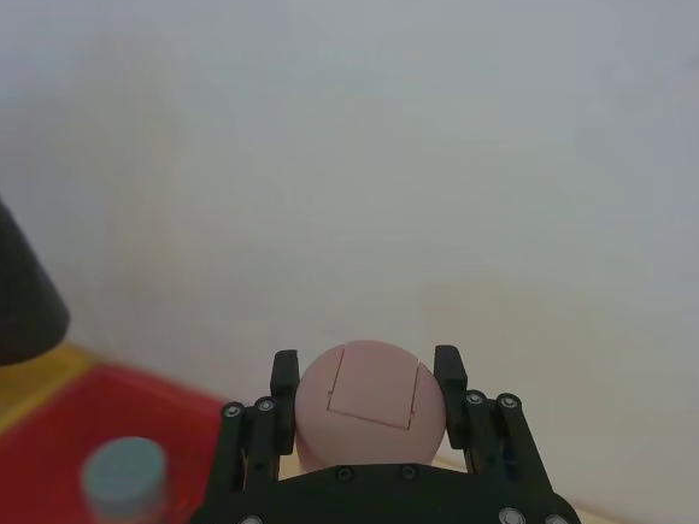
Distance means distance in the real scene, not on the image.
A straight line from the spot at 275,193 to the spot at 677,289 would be 24.0 centimetres long.
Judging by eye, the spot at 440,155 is 26.8 centimetres from the camera.
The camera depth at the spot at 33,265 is 23.1 centimetres.
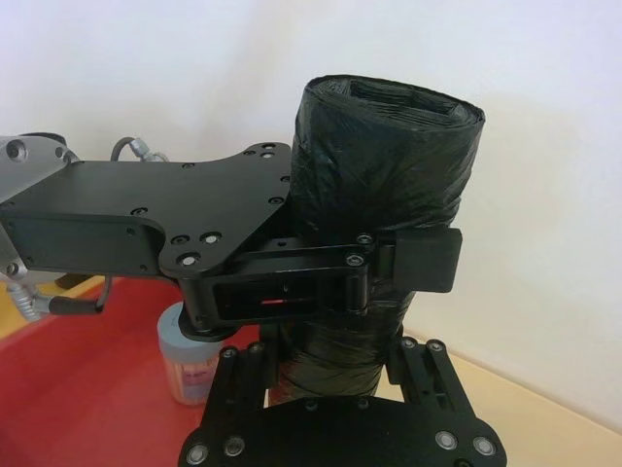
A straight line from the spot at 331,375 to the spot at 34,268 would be 11.4 centimetres long.
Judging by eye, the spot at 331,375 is 14.8 centimetres from the camera.
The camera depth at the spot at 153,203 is 11.8 centimetres.
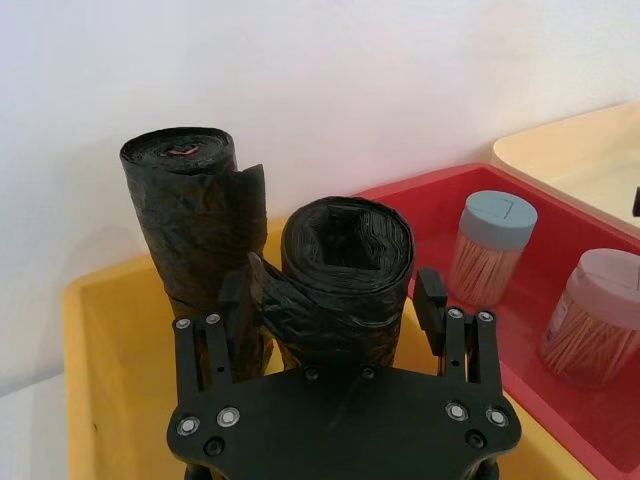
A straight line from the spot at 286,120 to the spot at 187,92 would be 7.0 centimetres long.
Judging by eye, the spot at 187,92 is 23.0 centimetres from the camera.
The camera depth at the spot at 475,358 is 13.7 centimetres.
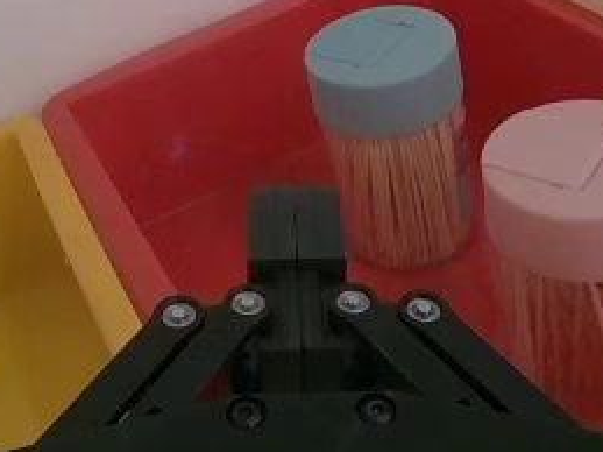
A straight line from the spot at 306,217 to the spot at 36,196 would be 19.6 centimetres long.
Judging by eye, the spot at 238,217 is 36.3 centimetres from the camera.
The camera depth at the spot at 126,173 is 35.2 centimetres.
